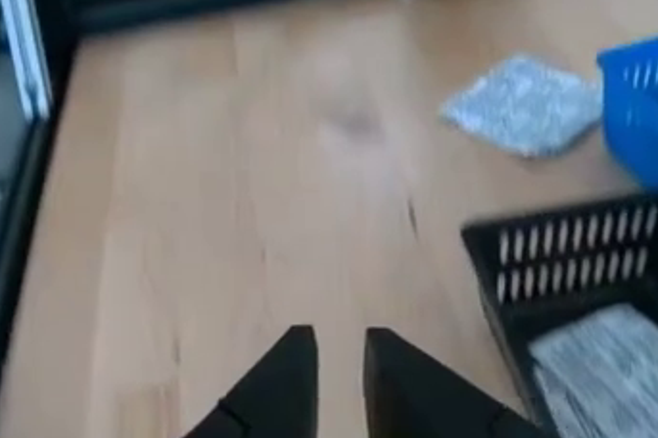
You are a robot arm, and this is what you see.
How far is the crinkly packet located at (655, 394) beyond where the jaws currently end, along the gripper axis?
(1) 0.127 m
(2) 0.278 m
1
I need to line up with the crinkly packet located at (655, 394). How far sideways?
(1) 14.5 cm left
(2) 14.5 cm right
2
